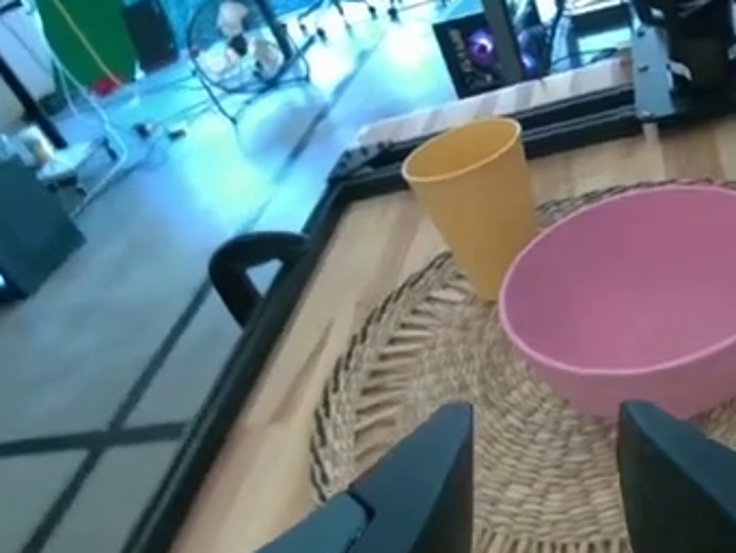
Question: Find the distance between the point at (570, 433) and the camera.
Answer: About 37cm.

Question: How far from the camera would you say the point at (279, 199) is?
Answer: About 319cm.

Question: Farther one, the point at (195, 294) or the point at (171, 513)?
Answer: The point at (195, 294).

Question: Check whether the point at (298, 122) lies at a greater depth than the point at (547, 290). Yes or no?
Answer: Yes.

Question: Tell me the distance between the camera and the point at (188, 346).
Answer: About 249cm.

